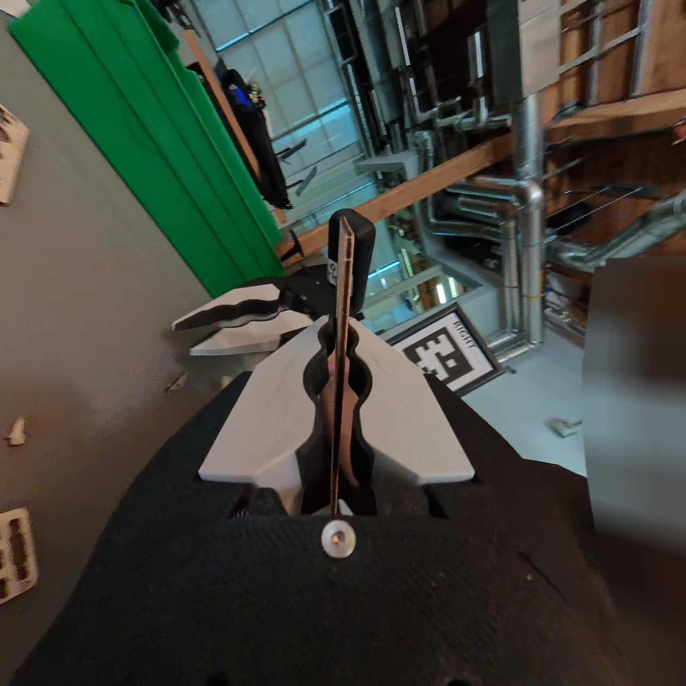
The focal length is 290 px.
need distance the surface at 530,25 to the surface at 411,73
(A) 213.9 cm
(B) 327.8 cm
A
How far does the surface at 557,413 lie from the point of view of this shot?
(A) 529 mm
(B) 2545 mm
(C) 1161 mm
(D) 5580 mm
B
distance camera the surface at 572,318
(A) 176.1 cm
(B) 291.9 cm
B
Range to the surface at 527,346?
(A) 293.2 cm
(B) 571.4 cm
A
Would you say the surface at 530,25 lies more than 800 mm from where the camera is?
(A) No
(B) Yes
B
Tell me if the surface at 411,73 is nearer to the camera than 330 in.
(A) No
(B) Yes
B
